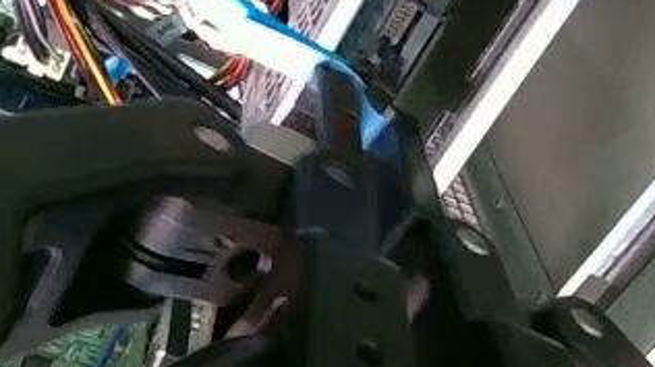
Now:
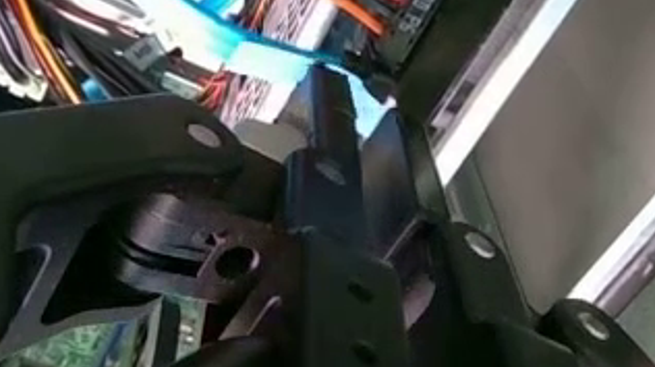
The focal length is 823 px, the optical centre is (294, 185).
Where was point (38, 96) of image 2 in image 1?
[57, 76]
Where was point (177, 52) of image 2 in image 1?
[198, 31]
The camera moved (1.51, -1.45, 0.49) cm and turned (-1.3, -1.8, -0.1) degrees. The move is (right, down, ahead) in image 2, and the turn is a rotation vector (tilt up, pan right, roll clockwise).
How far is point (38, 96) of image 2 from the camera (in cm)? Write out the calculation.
Same point in image 1: (57, 76)
Lens distortion: small
With the camera's turn undone = (57, 76) rotated by (1.3, 1.8, 0.1) degrees = (84, 58)
Disparity in x = 84 − 38 = 46 px
Pixels from centre = 84 − 294 = -210 px
Depth = (focal length × move right − pixels from centre × move ahead) ÷ disparity = (823 × 1.51 − (-210) × 0.49) ÷ 46 = (1242.73 − (-102.9)) ÷ 46 = 1345.63 ÷ 46 = 29.3 cm
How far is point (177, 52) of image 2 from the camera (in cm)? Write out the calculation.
Same point in image 1: (198, 31)
Lens distortion: small
With the camera's turn undone = (198, 31) rotated by (1.3, 1.8, 0.1) degrees = (224, 12)
Disparity in x = 224 − 177 = 47 px
Pixels from centre = 224 − 294 = -70 px
Depth = (focal length × move right − pixels from centre × move ahead) ÷ disparity = (823 × 1.51 − (-70) × 0.49) ÷ 47 = (1242.73 − (-34.3)) ÷ 47 = 1277.03 ÷ 47 = 27.2 cm
